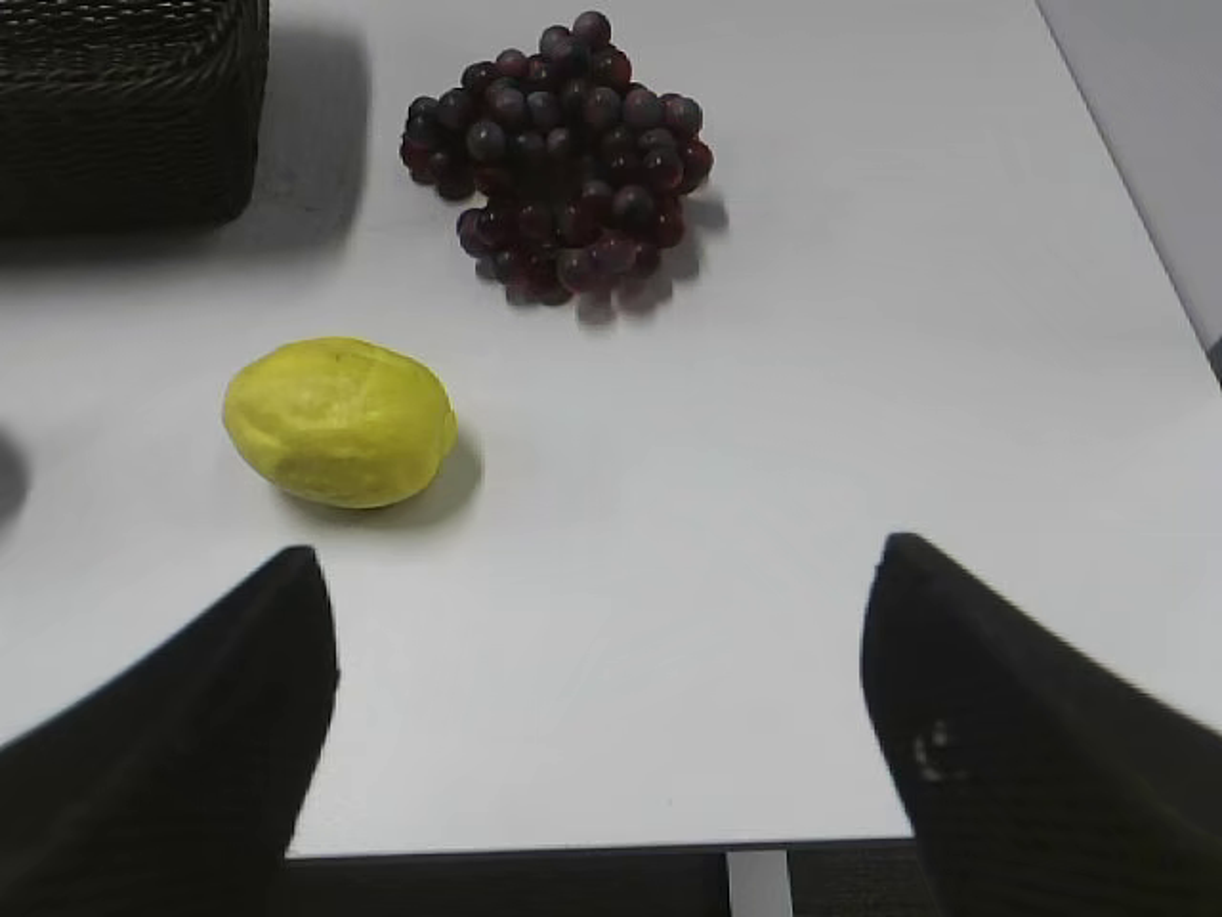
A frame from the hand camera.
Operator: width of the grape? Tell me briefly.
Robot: Close to 0.121m.
